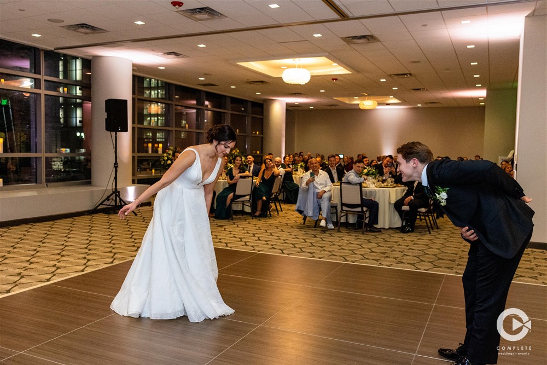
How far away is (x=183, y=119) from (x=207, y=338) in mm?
13419

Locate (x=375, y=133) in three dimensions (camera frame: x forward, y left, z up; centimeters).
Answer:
(2330, -498, 238)

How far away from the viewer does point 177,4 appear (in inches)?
277

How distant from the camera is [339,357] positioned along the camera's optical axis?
3.33m

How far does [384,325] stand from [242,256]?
2944 mm

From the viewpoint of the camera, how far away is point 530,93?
7.62 m

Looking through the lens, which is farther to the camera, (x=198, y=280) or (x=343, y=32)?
(x=343, y=32)

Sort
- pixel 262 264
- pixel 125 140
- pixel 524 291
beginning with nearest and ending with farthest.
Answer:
pixel 524 291 → pixel 262 264 → pixel 125 140

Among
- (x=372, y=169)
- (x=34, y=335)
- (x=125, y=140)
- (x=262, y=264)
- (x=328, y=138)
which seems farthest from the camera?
(x=328, y=138)

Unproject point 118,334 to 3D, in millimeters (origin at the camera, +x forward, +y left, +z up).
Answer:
(3697, 1198, -1179)

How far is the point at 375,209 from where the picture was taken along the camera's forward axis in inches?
356

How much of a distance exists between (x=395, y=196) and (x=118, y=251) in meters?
5.24

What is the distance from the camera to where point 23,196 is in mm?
9180

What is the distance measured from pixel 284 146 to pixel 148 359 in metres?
17.9

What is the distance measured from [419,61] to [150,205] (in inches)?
297

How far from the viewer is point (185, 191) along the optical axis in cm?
411

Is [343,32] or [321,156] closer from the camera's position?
[343,32]

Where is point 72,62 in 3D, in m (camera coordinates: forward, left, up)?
(11.72, 4.94, 2.94)

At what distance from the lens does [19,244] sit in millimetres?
7230

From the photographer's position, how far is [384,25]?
802 cm

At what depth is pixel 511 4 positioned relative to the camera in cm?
686

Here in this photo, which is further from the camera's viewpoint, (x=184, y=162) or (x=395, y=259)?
(x=395, y=259)

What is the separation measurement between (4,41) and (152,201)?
5.06 metres
